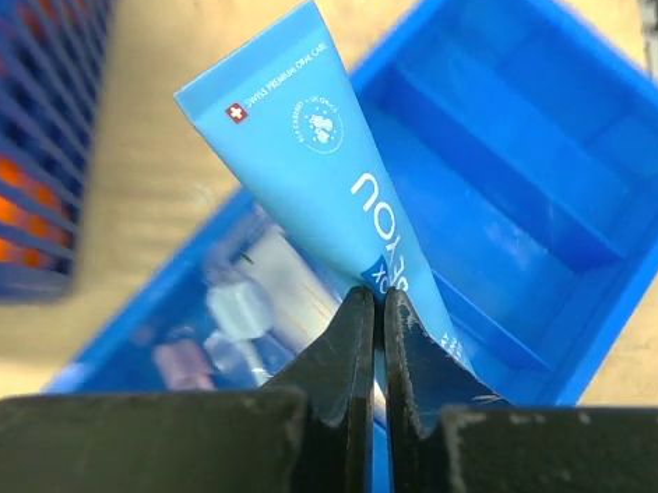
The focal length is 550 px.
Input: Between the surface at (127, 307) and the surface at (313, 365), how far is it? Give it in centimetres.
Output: about 18.5 cm
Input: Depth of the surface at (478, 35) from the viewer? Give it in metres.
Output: about 0.352 m
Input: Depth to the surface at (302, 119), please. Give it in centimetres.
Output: about 12.0 cm
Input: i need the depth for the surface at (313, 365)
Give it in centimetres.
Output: about 9.2 cm
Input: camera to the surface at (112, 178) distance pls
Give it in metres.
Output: about 0.353 m
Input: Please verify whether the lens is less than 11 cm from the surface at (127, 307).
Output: no
